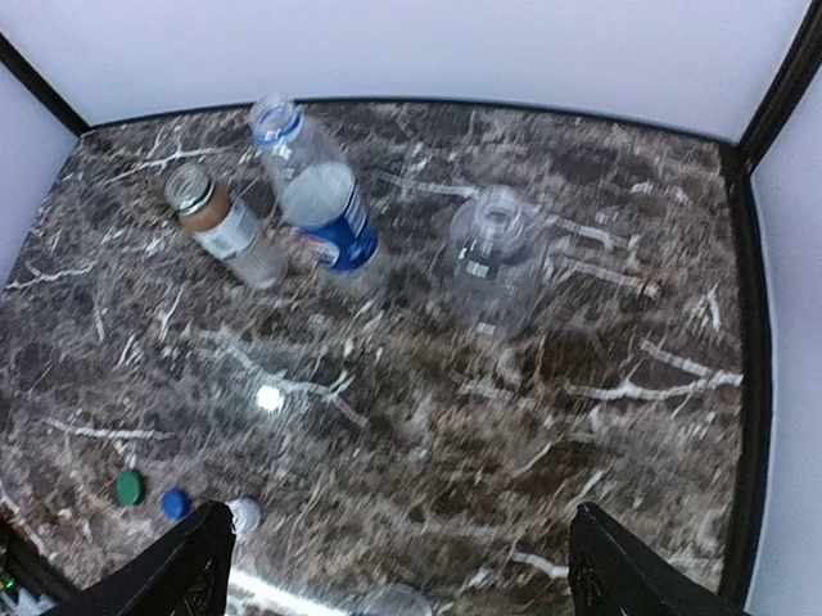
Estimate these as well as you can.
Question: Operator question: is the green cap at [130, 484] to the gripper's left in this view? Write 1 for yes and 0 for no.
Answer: 1

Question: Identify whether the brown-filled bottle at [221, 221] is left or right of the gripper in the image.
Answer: left

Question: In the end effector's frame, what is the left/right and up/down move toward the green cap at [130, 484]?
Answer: 11.8 in left / 10.2 in down

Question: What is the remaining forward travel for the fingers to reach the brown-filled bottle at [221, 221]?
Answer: approximately 11.1 in

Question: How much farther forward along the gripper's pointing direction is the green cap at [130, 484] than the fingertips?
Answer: approximately 8.4 in

